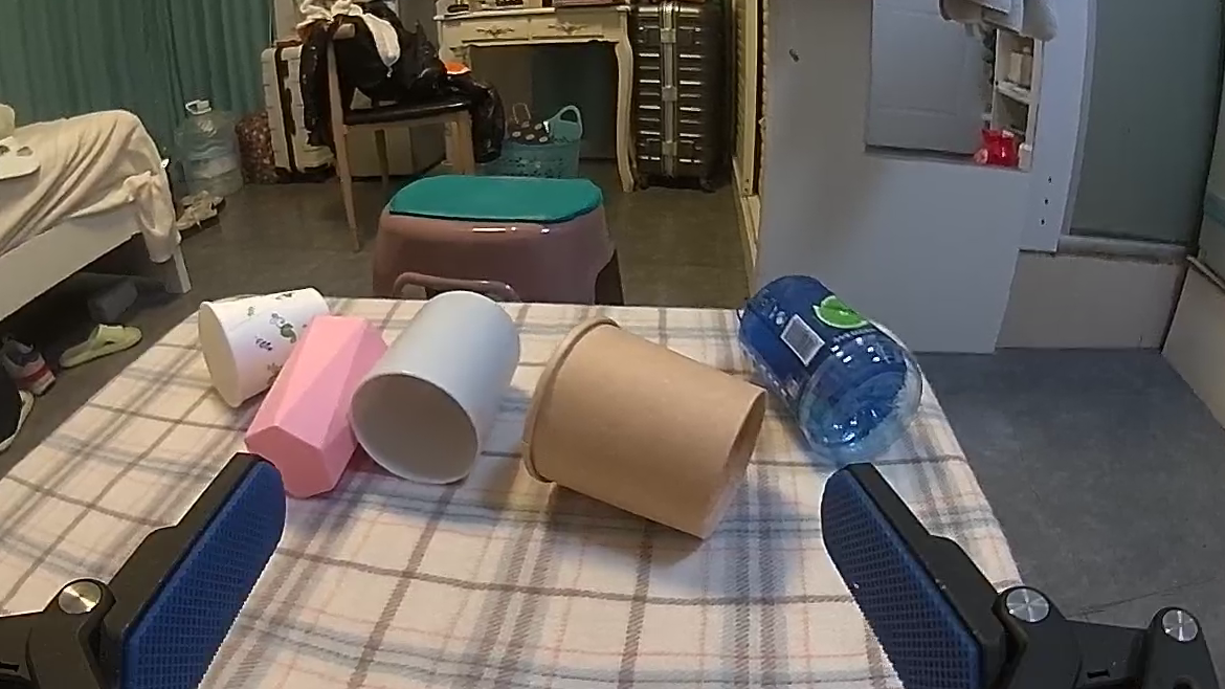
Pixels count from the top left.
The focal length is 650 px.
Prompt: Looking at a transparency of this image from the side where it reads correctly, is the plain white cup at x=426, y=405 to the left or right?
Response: left

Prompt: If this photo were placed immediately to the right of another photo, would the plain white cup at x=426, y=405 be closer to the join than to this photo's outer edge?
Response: yes

